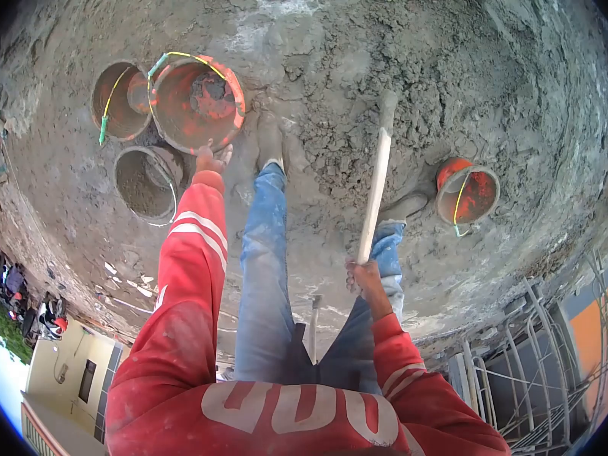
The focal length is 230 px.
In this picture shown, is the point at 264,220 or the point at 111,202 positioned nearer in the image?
the point at 264,220

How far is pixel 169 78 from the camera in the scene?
18.52 inches

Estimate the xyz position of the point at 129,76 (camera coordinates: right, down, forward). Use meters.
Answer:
(-0.672, -0.569, 0.556)

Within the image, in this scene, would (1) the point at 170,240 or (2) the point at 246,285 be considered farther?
(2) the point at 246,285

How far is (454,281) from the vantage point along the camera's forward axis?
143.6cm

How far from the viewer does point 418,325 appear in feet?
6.271

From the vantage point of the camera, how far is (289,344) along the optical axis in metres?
0.466

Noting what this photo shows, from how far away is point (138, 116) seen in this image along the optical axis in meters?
0.678

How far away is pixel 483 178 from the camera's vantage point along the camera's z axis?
769mm

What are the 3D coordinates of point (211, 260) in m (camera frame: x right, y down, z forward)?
(-0.138, 0.049, 0.328)

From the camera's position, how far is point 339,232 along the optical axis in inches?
44.12

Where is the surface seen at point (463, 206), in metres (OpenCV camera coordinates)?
(0.725, -0.092, 0.878)

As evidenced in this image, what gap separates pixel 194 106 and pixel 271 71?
0.306 metres

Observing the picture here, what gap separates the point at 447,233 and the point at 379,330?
37.79 inches

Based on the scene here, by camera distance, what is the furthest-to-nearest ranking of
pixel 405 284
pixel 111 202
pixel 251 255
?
pixel 405 284
pixel 111 202
pixel 251 255

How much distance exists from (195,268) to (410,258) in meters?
1.239

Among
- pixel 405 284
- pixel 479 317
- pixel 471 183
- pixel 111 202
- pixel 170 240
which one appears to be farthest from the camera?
pixel 479 317

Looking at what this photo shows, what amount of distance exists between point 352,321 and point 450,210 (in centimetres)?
65.0

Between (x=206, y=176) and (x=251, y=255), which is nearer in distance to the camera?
(x=206, y=176)

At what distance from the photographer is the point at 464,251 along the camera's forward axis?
47.71 inches

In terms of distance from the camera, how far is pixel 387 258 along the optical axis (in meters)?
0.781

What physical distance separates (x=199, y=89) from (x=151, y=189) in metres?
0.470

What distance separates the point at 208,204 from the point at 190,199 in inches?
1.50
